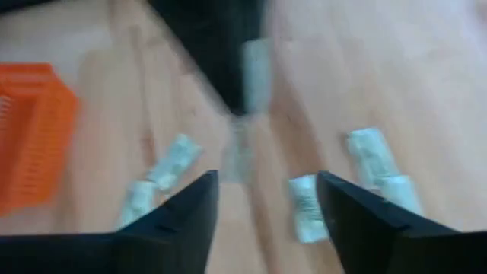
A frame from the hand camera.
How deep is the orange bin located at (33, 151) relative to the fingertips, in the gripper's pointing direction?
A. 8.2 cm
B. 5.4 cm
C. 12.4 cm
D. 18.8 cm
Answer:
C
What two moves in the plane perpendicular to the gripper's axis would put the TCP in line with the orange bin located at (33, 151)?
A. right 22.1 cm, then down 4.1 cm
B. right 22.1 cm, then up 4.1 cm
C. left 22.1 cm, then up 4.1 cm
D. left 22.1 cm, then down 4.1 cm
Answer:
D
